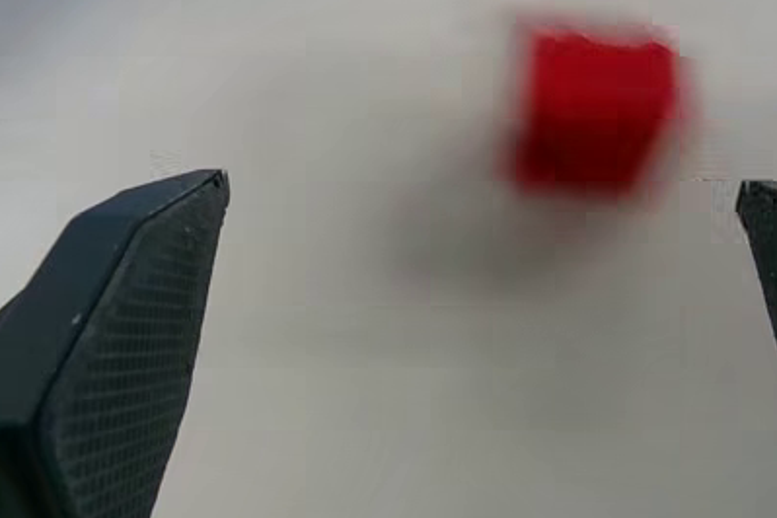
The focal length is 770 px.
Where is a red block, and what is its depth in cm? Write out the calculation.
Position in the image: (596, 96)
Endpoints: (522, 105), (673, 118)
Size in pixels = √((673 - 522)² + (118 - 105)²) = 152 px
True size ≈ 2.8 cm
Distance from the camera = focal length · true size / size in pixels = 770 · 2.8 / 152 = 14.2 cm
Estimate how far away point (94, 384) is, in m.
0.063
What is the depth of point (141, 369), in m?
0.072
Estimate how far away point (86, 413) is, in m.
0.062
